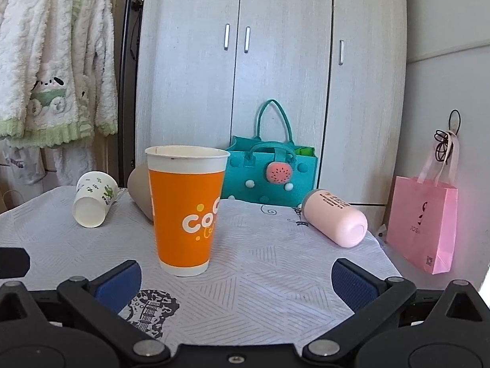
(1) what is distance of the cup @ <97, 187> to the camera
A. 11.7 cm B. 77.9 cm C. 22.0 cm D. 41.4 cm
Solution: D. 41.4 cm
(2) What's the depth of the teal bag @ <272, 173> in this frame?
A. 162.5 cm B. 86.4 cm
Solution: B. 86.4 cm
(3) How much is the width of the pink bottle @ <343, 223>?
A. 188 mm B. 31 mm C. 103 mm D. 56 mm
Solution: D. 56 mm
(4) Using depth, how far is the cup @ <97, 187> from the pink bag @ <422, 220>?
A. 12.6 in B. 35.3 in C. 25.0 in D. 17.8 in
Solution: B. 35.3 in
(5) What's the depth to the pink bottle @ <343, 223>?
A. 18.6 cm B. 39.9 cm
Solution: B. 39.9 cm
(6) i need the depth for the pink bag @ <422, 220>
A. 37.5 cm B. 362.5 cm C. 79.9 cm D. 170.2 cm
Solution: C. 79.9 cm
